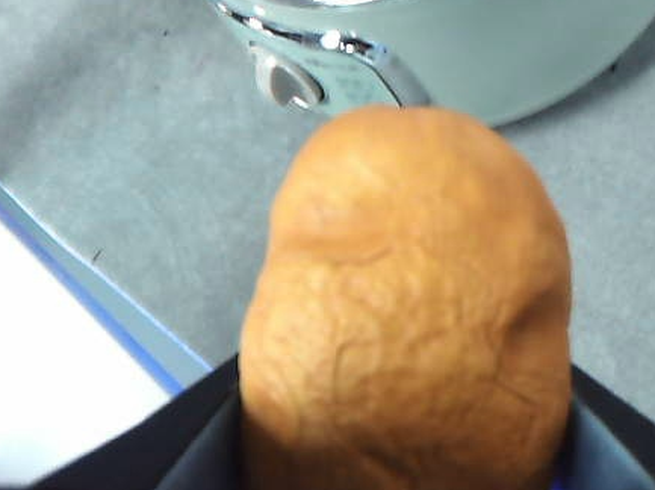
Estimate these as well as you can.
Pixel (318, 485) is 24.7 cm above the table.
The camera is 33.6 cm above the table.
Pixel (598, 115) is 0.0 cm above the table.
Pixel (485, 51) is 9.1 cm above the table.
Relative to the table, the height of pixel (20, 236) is 0.0 cm.
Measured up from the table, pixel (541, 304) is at 24.0 cm.
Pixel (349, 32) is 12.1 cm above the table.
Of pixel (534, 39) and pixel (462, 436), pixel (462, 436) is higher.
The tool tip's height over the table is 20.8 cm.
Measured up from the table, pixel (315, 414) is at 25.2 cm.
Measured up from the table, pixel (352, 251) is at 25.4 cm.
